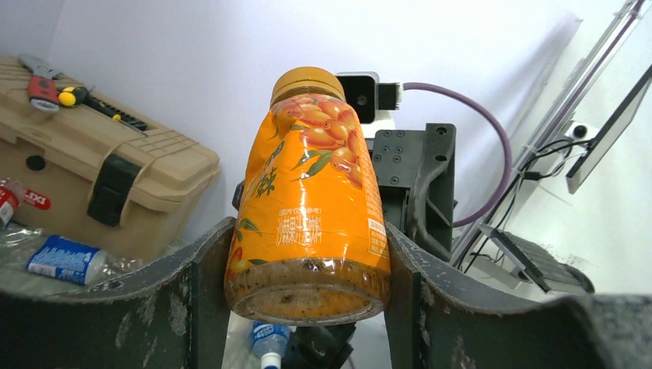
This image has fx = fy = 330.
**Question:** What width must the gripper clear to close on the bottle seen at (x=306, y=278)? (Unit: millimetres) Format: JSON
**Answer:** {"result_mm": 52}

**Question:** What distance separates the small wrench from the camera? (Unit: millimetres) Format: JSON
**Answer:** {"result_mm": 502}

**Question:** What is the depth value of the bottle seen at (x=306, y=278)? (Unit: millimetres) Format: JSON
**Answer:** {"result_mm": 96}

